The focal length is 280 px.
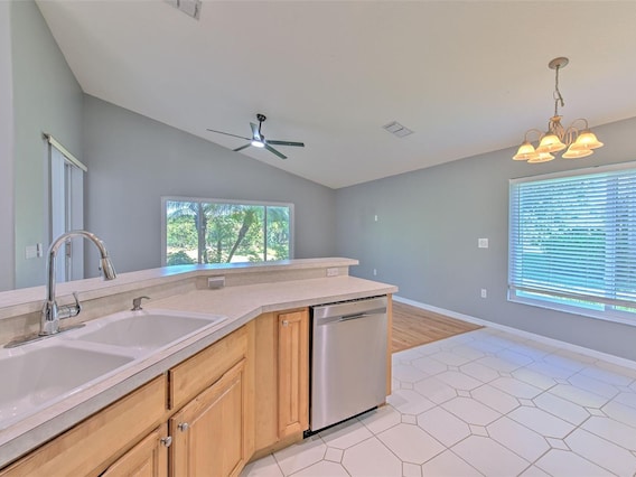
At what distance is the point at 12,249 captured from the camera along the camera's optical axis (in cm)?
244

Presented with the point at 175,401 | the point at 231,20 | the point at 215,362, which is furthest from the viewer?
the point at 231,20

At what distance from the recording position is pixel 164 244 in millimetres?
5365

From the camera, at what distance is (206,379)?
117 cm

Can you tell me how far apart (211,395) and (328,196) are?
6.18 meters

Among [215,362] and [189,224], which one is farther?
[189,224]

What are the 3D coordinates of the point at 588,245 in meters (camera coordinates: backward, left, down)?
(-2.95, -2.85, 0.08)

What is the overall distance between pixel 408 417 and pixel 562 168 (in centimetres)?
313

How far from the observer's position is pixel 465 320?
13.4 feet

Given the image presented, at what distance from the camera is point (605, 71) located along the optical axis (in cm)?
216

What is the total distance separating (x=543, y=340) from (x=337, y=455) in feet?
9.81

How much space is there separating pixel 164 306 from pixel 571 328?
394 cm

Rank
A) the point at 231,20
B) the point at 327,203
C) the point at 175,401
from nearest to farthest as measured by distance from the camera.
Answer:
the point at 175,401
the point at 231,20
the point at 327,203

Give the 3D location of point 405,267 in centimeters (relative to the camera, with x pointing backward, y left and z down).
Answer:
(-511, -159, 52)

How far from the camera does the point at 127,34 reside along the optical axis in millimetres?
2927

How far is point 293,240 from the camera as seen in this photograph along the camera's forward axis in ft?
21.8

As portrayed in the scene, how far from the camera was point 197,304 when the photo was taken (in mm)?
1578

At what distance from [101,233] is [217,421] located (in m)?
4.94

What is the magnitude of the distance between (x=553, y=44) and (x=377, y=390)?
2724mm

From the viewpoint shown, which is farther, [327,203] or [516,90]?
[327,203]

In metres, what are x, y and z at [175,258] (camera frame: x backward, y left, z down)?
(-5.44, 2.72, 0.37)

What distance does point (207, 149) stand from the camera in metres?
5.70
